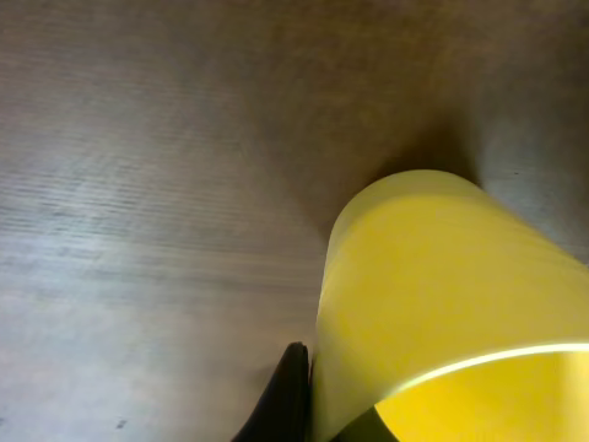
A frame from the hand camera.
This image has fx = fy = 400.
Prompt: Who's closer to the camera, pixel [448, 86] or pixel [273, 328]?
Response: pixel [448, 86]

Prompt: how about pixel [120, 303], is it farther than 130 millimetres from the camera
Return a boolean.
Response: true

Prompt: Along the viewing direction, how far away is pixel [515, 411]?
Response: roughly 109 millimetres

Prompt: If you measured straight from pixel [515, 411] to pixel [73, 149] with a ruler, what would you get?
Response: roughly 159 millimetres

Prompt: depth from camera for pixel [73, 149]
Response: roughly 135 millimetres

